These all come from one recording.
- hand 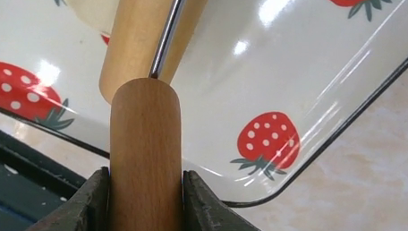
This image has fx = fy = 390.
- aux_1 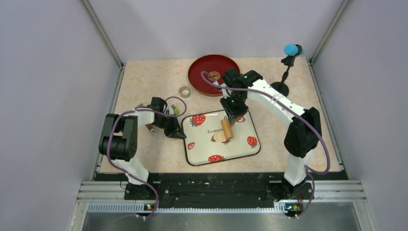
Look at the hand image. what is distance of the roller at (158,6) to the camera 167 millimetres
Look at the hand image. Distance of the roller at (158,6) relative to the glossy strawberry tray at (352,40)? 140 millimetres
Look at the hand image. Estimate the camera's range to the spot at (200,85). 280 millimetres
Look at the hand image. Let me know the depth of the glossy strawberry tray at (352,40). 252 millimetres
